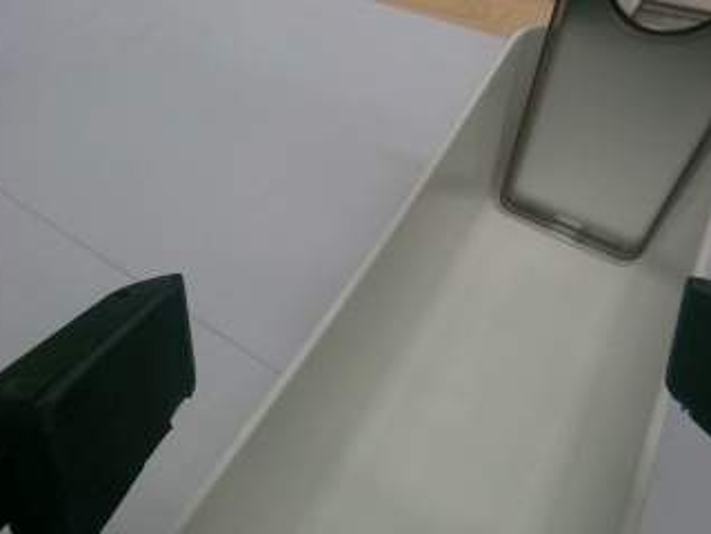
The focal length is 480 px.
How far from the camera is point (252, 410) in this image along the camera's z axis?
9.20 inches

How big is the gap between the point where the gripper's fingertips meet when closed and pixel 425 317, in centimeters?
13.2

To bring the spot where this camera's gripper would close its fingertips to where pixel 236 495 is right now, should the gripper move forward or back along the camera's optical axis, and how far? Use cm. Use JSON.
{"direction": "forward", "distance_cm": 2.8}

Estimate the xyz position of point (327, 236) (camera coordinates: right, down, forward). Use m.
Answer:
(-0.016, -0.018, 0.284)

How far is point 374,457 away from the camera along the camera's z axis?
21.2cm

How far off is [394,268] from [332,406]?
2.24 inches

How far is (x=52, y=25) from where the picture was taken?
44.3 cm

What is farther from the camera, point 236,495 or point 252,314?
point 252,314

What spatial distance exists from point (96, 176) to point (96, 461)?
314 mm

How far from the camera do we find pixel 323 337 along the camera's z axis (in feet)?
0.480

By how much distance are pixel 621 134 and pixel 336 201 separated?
15.9 cm

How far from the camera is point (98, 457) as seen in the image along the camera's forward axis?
0.066 m

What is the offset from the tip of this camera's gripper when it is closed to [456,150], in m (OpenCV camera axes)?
(0.025, -0.053, 0.081)

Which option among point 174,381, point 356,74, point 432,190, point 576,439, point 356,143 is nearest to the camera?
point 174,381

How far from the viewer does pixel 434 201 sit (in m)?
0.193

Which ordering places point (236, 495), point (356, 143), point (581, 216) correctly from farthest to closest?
point (356, 143) → point (581, 216) → point (236, 495)

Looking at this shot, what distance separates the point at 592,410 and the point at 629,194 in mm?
105

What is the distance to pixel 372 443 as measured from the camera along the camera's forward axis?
21.5cm

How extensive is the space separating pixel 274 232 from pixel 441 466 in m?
0.159

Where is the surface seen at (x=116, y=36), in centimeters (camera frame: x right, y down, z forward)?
(-20.4, -19.7, 42.3)

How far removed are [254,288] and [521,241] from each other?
0.490ft

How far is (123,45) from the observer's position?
415 millimetres

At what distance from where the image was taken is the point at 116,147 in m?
0.347

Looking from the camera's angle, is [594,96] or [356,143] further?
[356,143]

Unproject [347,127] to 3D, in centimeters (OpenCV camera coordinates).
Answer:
(-0.5, -9.5, 33.2)

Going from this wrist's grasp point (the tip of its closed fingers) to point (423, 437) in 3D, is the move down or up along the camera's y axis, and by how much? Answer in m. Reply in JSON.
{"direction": "down", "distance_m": 0.070}

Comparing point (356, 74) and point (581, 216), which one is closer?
point (581, 216)
